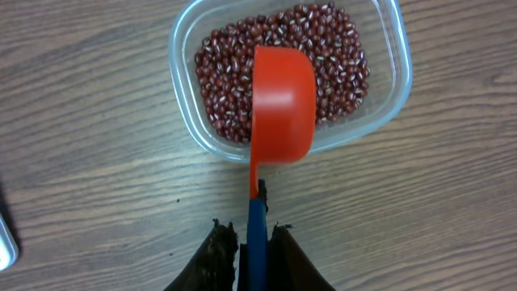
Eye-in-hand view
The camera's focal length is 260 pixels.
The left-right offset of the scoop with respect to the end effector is 14 millimetres right.
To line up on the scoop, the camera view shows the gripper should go up.
